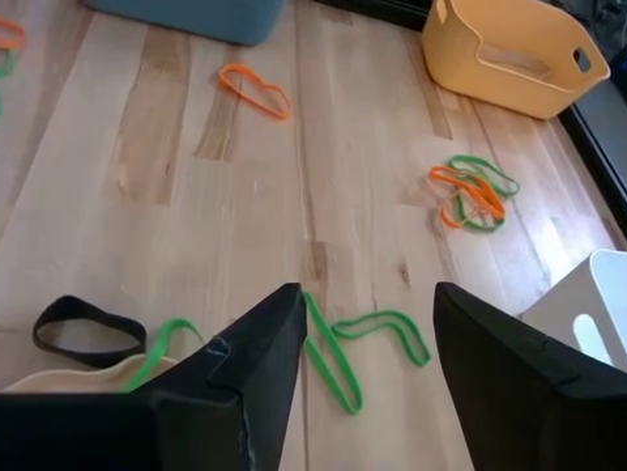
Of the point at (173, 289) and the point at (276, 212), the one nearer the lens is the point at (173, 289).
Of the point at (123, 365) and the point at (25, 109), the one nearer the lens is the point at (123, 365).
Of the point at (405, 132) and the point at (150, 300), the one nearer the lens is the point at (150, 300).
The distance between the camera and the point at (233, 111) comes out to 36.4 cm.
